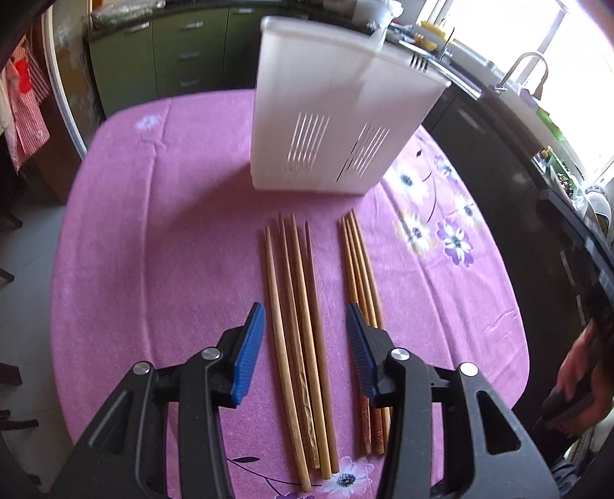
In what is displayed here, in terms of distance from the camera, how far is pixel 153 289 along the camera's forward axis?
165mm

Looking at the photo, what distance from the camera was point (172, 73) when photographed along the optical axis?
3.371 feet

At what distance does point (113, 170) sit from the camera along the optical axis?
7.97 inches

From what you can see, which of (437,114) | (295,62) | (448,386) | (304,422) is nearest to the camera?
(448,386)

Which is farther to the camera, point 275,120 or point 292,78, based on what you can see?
point 275,120

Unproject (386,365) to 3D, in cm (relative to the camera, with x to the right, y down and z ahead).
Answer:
(2.8, 4.1, 7.2)

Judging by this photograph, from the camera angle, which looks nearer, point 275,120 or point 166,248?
point 275,120

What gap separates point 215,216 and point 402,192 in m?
0.227

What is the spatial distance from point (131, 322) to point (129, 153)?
0.688ft

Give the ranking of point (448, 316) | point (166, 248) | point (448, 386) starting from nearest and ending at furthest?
point (448, 386), point (166, 248), point (448, 316)

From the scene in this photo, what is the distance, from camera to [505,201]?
1.931ft

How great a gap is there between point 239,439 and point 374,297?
167 mm

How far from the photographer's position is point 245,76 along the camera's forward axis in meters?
1.368

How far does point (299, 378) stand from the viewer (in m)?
0.162

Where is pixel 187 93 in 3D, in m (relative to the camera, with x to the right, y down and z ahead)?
(-0.838, -1.102, 1.238)

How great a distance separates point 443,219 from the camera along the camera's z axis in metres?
0.285

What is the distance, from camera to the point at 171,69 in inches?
39.56

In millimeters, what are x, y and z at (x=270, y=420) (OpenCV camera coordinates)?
(-27, 129, 144)

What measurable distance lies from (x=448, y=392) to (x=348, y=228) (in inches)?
7.32

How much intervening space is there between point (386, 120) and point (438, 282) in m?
0.179

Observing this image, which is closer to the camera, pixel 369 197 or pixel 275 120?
pixel 275 120

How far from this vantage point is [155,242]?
7.19 inches

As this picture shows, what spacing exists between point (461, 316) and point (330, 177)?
0.215m
